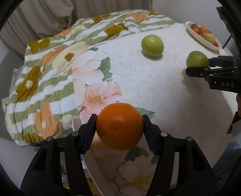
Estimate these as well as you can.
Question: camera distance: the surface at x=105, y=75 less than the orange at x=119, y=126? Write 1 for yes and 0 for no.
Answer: 0

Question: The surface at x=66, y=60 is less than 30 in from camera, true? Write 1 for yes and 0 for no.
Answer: 1

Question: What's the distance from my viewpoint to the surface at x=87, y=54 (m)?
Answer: Close to 0.242 m.

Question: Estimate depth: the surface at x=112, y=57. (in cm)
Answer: It's roughly 22.2 cm from the lens.

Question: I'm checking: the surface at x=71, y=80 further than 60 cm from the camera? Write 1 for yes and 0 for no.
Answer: 0

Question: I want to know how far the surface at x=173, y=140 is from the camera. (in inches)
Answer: 2.5 in.

